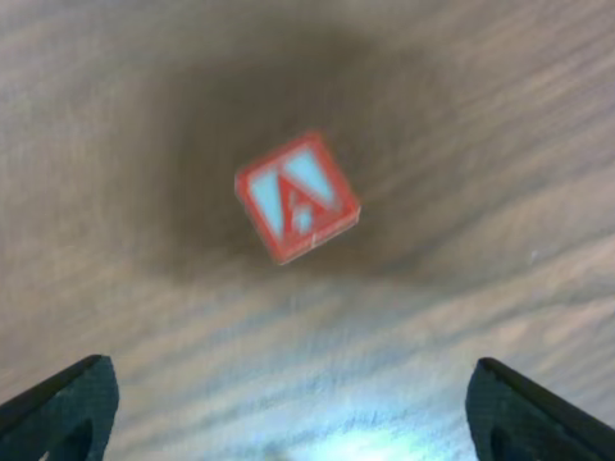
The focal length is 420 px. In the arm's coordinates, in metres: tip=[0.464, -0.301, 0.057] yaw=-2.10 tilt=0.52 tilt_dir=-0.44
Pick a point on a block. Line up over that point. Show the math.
Block: at (292, 190)
Going straight down, the gripper lands at: (294, 331)
Offset right in the image ~ 0.001 m
Offset up in the image ~ 0.048 m
Image right, in the arm's axes = (cos(yaw), sin(yaw)) = (cos(-2.10), sin(-2.10)) = (-0.505, -0.863)
Image up, in the arm's axes = (-sin(yaw), cos(yaw)) = (0.863, -0.505)
Move = offset right * image right + offset up * image up = 0.001 * (-0.505, -0.863) + 0.048 * (0.863, -0.505) = (0.041, -0.025) m
Goal = tip + move = (0.464, -0.301) + (0.041, -0.025) = (0.505, -0.326) m
Length of the move = sqrt(0.041**2 + (-0.025)**2) = 0.048 m
Lined up to begin with (within 0.02 m)? 0.048 >= 0.02, so no
